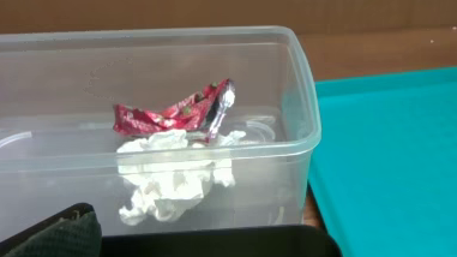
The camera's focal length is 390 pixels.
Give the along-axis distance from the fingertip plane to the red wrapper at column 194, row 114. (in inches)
8.3
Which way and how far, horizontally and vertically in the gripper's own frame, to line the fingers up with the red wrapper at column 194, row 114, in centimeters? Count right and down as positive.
-7.8, 9.1
